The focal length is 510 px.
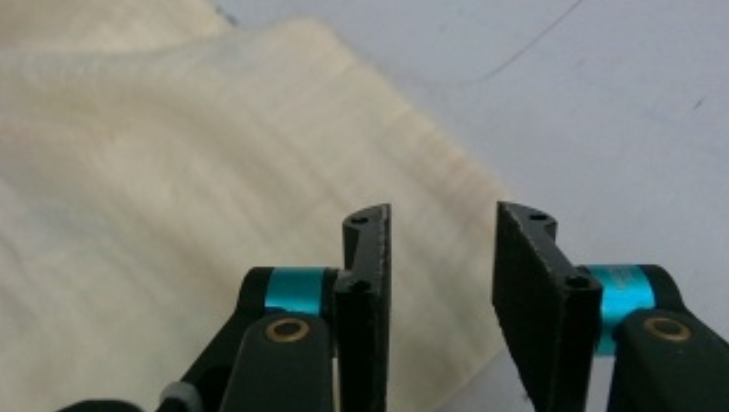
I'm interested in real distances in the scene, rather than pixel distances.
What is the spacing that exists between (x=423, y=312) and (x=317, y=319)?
0.067m

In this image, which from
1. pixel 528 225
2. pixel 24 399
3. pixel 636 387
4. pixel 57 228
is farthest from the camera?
pixel 57 228

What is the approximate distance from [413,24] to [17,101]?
0.152 m

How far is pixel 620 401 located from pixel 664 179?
9.7 cm

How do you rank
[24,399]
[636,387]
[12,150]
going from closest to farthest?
[636,387], [24,399], [12,150]

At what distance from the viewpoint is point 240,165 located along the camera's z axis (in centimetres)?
16.9

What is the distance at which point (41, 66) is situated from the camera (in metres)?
0.204

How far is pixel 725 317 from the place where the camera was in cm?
12.0

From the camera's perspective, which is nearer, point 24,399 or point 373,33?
point 24,399

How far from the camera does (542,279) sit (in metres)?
0.076

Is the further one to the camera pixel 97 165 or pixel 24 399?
pixel 97 165

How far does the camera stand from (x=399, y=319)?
0.441ft

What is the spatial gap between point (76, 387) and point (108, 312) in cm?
2.2

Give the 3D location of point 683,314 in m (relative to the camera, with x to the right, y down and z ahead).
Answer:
(0.044, 0.015, 0.068)

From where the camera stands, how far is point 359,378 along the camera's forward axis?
0.248ft

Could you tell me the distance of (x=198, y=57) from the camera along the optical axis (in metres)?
0.194

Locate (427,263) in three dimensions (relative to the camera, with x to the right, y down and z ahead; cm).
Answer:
(1.8, 1.6, 14.1)

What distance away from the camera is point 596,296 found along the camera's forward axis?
6.9cm

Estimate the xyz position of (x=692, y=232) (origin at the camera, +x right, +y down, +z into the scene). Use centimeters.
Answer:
(8.8, 0.7, 13.2)

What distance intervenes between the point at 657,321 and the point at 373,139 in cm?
11.2

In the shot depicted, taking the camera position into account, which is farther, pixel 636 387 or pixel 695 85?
pixel 695 85

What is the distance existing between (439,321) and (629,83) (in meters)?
0.099

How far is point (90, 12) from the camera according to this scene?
0.707 feet
